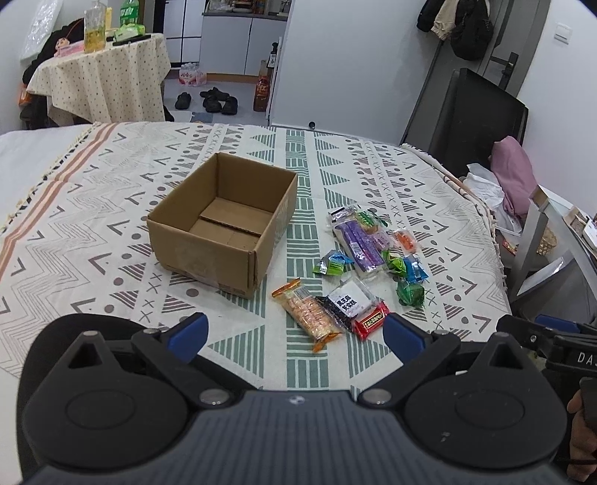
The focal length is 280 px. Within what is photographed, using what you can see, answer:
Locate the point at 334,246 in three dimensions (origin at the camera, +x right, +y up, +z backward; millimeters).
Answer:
(67, 3, -478)

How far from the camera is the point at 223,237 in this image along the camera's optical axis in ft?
1.455

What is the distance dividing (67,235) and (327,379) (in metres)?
0.502

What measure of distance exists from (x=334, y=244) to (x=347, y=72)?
144.6cm

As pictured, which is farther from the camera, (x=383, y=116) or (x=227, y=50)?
(x=227, y=50)

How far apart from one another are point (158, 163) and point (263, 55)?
237.1 cm

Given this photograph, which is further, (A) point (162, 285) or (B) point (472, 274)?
(B) point (472, 274)

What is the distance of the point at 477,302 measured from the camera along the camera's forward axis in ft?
1.432

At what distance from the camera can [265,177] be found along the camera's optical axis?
458 millimetres

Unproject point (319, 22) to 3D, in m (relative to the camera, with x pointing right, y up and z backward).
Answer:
(0.134, 1.274, -1.184)

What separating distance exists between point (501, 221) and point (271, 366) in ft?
2.671

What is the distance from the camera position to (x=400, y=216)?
579mm

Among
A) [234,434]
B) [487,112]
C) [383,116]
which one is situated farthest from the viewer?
[383,116]

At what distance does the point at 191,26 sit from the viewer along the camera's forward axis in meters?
2.241

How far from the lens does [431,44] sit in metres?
1.216

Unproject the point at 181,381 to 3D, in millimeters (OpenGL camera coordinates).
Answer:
(-30, -36, -64)

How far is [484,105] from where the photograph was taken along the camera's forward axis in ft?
2.255

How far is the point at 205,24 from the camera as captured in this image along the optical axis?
192.4 cm

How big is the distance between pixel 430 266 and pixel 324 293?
232 millimetres

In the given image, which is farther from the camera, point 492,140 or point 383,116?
point 383,116

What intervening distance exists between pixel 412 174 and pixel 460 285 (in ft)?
1.224

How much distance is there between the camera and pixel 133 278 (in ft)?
1.190

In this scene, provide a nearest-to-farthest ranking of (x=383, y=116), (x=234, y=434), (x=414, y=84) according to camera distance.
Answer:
(x=234, y=434) → (x=414, y=84) → (x=383, y=116)
